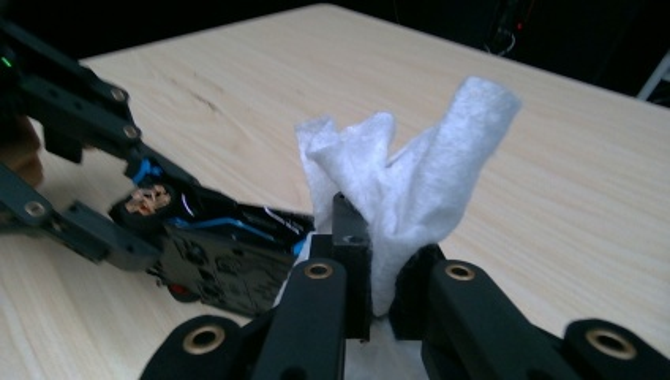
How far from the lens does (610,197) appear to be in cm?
24.6

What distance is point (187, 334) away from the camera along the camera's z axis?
5.4 cm

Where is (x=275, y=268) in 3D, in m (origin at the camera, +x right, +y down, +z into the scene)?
(-0.021, 0.028, 0.124)

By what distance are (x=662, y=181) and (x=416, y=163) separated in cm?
29.1

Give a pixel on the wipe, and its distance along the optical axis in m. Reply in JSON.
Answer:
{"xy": [411, 178], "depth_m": 0.083}

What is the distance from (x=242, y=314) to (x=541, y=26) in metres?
1.893

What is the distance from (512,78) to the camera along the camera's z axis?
1.290ft

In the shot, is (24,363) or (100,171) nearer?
(24,363)

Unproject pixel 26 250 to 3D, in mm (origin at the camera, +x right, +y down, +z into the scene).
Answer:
(-178, 35, 196)

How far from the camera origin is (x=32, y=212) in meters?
0.127

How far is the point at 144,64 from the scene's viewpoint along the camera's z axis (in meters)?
0.392

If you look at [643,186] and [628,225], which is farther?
[643,186]

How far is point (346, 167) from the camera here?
0.090m

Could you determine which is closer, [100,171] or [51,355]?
[51,355]

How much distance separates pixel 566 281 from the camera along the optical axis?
0.631ft

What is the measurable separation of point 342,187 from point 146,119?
28.0 centimetres

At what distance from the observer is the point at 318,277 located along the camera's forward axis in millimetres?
67

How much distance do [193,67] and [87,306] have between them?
0.970 feet
